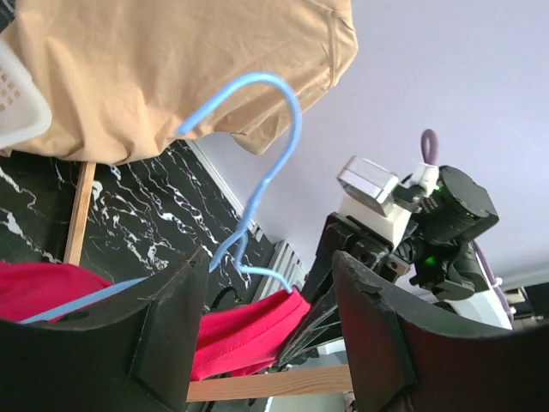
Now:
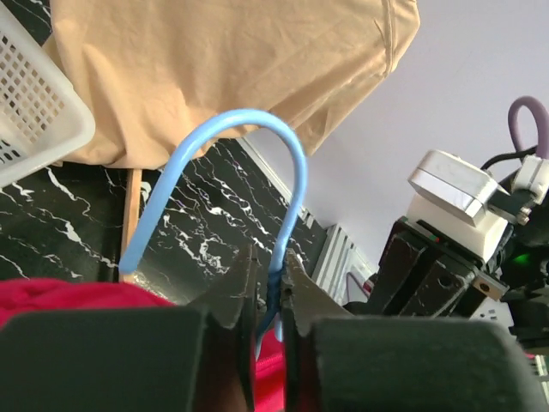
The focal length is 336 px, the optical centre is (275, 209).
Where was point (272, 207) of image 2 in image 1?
[223, 218]
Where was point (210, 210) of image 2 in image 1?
[161, 215]
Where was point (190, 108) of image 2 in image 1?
[149, 108]
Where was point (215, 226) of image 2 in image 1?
[165, 231]
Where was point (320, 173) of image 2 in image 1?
[271, 189]
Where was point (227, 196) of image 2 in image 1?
[180, 203]
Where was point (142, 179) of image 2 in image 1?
[95, 177]
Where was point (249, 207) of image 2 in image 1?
[200, 216]
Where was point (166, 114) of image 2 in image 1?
[125, 114]
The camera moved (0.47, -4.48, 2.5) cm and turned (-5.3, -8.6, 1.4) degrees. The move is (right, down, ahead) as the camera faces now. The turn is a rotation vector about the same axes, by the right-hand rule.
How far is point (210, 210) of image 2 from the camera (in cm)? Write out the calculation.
Match in image 1: (161, 215)
Lens distortion: small
Corrected for the turn = (161, 215) rotated by (5.3, 8.6, -1.4) degrees = (215, 186)
Parallax in y = 186 - 210 = -24 px
Pixels from centre = 186 - 209 = -23 px
Depth = (focal length · move down - pixels from centre · move ahead) / parallax = (336 · (-4.48) - (-23) · 2.5) / (-24) = (-1505.28 - (-57.5)) / (-24) = -1447.78 / (-24) = 60.3 cm
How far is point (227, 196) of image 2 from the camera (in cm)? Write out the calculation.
Match in image 1: (180, 203)
Lens distortion: small
Corrected for the turn = (180, 203) rotated by (5.3, 8.6, -1.4) degrees = (232, 174)
Parallax in y = 174 - 196 = -22 px
Pixels from centre = 174 - 209 = -35 px
Depth = (focal length · move down - pixels from centre · move ahead) / parallax = (336 · (-4.48) - (-35) · 2.5) / (-22) = (-1505.28 - (-87.5)) / (-22) = -1417.78 / (-22) = 64.4 cm
